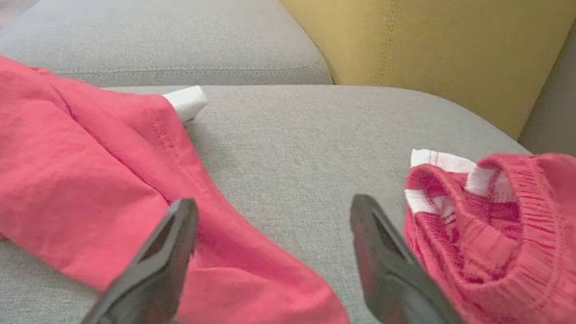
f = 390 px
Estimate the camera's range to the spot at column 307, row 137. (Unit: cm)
~31.2cm.
